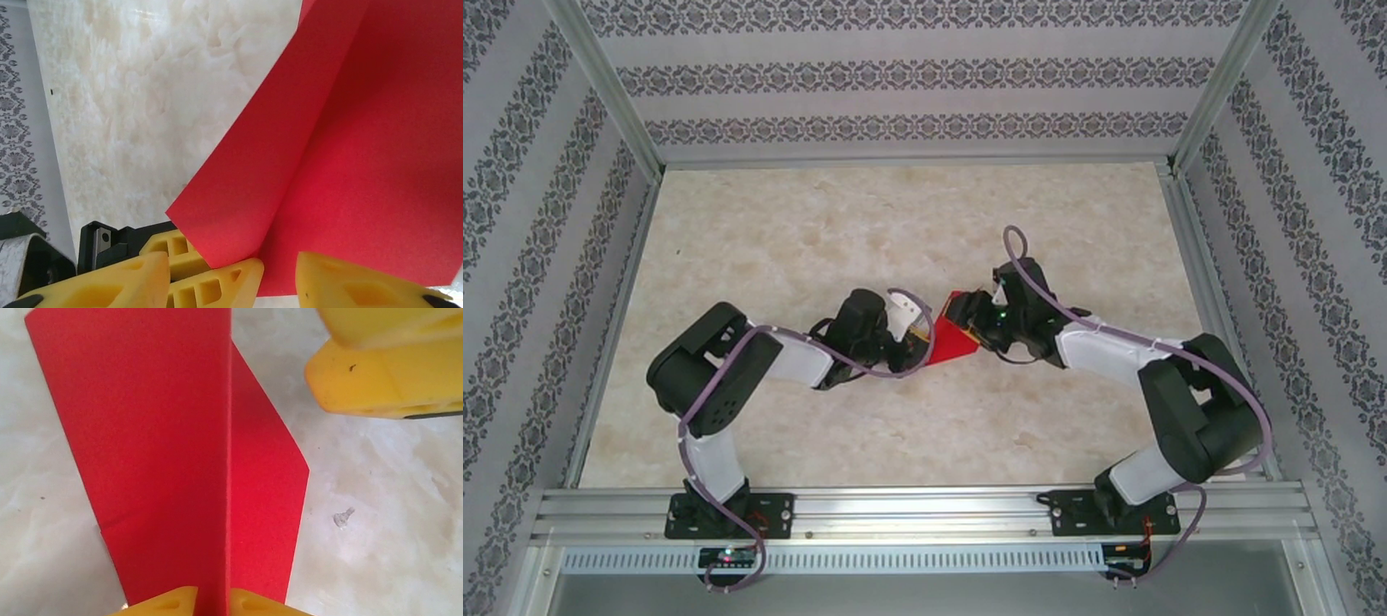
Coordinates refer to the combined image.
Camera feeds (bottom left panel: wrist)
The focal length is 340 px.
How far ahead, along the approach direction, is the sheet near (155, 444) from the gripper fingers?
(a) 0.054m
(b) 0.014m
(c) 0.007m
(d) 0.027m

(a) 0.054m

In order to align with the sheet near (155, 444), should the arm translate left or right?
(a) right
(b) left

(b) left

